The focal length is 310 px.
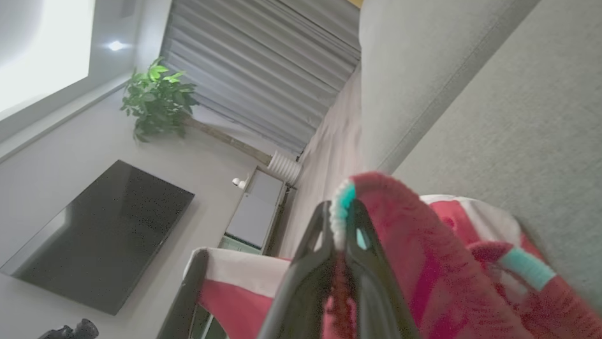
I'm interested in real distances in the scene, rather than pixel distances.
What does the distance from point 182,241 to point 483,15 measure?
2.729m

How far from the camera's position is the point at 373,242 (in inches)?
3.21

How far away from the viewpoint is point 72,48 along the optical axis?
3.131m

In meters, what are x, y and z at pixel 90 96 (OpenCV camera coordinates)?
(-2.139, -0.745, 3.447)

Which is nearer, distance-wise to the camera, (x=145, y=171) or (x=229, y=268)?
(x=229, y=268)

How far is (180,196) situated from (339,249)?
10.059 feet

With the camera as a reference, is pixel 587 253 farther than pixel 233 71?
No

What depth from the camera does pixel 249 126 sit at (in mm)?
4300

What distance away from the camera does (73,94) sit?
3295 millimetres

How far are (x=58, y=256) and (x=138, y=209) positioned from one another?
2.057 feet

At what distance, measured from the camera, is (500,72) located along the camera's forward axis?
10.24 inches

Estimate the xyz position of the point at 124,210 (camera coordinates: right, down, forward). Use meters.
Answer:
(-1.381, 0.325, 2.609)

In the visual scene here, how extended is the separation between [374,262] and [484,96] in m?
0.252

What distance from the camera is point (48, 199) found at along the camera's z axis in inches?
98.12

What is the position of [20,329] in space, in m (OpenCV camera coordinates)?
(-1.609, 0.916, 1.861)

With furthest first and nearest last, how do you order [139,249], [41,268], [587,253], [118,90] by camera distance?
[118,90], [139,249], [41,268], [587,253]

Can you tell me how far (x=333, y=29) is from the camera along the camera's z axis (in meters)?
3.454

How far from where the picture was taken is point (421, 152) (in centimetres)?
32.5

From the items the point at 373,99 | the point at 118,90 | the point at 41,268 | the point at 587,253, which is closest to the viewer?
the point at 587,253

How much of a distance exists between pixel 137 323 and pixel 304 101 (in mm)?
2863

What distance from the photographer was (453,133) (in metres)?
0.279

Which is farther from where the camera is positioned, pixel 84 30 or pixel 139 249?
pixel 84 30

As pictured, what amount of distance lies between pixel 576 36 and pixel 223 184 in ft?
10.979
